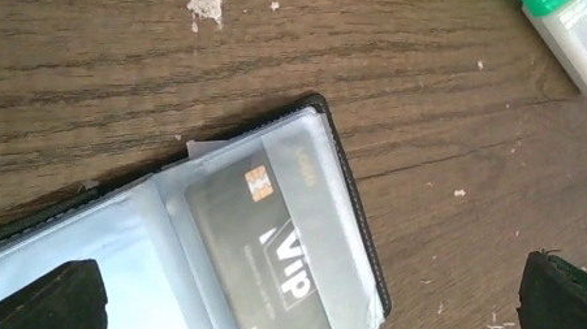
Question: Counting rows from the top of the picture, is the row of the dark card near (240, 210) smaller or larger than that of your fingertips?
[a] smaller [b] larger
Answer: a

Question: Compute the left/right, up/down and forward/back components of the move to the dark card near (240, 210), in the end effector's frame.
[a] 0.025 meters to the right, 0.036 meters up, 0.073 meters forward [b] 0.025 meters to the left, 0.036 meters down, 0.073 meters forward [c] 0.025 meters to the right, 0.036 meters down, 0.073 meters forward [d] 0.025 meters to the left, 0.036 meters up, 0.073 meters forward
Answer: b

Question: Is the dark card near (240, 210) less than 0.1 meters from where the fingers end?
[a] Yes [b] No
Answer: a

